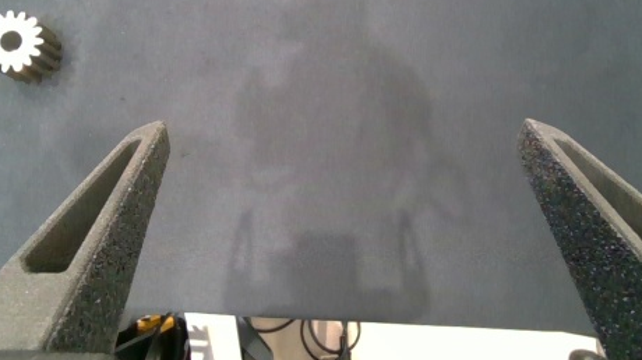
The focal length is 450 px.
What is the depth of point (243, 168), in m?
0.308
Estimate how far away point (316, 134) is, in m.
0.310
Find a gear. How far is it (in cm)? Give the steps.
Location: (21, 45)
Opposite edges: (8, 74), (34, 17)
Apparent span = √((34 − 8)² + (74 − 17)²) = 63 px
Actual span ≈ 4.1 cm
Distance = focal length × actual span / apparent span = 450 × 4.1 / 63 = 29.3 cm
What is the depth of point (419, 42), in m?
0.319
